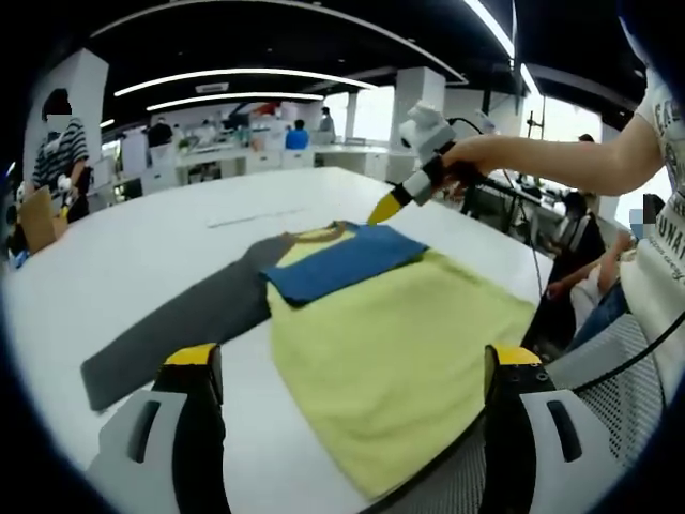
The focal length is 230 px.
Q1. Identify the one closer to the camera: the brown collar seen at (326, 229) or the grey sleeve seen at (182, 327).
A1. The grey sleeve.

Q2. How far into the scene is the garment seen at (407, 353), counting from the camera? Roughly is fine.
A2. 9 in.

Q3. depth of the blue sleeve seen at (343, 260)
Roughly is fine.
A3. 15 in.

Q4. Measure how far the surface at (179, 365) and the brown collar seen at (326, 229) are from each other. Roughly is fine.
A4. 17 in.

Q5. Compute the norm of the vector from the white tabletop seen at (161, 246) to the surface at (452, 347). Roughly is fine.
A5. 22 in.

